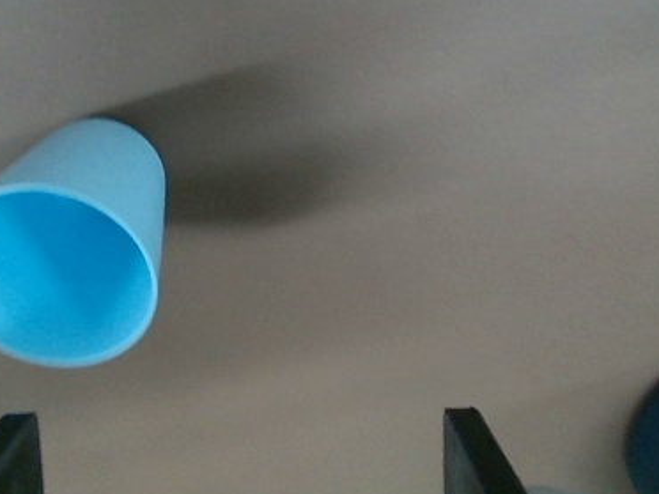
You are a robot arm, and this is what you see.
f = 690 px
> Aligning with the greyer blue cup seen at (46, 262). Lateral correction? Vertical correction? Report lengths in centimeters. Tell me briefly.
I'd say 9.1cm left and 0.5cm up.
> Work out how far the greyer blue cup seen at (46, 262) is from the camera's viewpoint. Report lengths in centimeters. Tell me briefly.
The greyer blue cup seen at (46, 262) sits about 29.1cm away.
